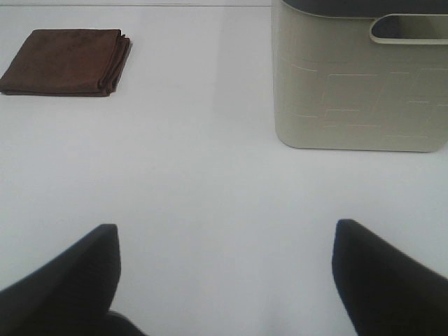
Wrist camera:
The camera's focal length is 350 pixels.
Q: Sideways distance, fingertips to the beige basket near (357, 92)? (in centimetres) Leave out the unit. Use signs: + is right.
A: 14.5
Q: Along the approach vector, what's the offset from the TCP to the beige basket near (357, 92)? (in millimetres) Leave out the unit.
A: 265
